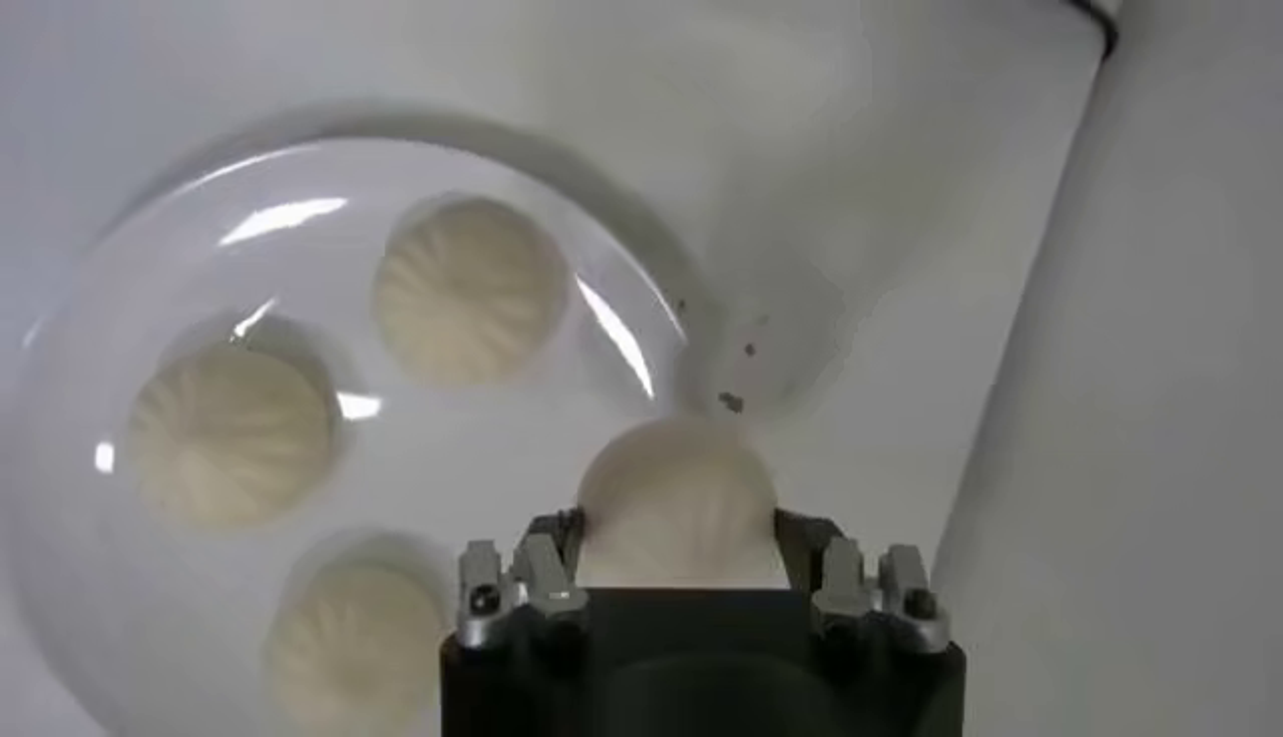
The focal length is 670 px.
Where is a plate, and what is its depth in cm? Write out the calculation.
Position in the image: (243, 259)
Edge pixels: (42, 648), (539, 182)
Span in the image = √((539 - 42)² + (648 - 182)²) = 681 px
Real span ≈ 32.0 cm
Distance from the camera = focal length · real span / span in the image = 670 · 32.0 / 681 = 31.5 cm
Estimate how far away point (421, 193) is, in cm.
31.0
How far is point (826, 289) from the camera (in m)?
0.372
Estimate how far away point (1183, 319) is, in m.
0.309
